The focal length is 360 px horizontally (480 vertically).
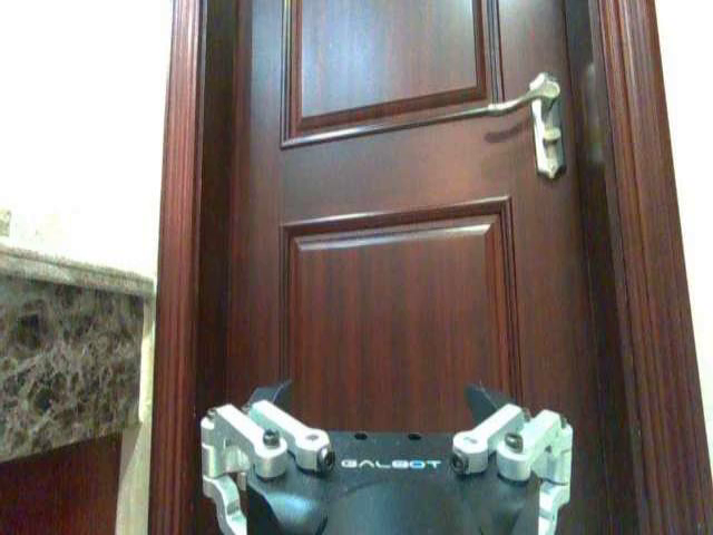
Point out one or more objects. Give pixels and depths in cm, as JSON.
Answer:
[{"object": "door", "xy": [384, 278], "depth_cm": 68.7}]

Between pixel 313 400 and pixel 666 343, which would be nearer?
pixel 666 343

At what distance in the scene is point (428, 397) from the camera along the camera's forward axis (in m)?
0.648

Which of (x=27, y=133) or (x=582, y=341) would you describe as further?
(x=27, y=133)

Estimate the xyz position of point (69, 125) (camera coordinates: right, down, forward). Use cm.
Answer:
(-63.4, -23.8, 78.0)

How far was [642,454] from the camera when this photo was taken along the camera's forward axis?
47.6 centimetres

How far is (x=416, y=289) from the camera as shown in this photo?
67.1 centimetres

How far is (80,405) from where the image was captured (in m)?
0.542

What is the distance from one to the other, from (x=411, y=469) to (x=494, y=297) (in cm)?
55.4

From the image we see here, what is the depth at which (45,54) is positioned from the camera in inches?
32.29

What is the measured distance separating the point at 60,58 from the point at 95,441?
2.116 ft

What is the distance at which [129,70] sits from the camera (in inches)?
30.00

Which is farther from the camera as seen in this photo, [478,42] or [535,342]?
[478,42]

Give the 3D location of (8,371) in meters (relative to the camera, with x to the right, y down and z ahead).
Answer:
(-0.443, 0.094, 0.452)

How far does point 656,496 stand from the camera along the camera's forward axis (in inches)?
18.15

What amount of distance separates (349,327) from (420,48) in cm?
43.8

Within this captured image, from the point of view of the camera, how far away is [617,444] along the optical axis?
51.9 cm

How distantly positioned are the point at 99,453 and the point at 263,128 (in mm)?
556
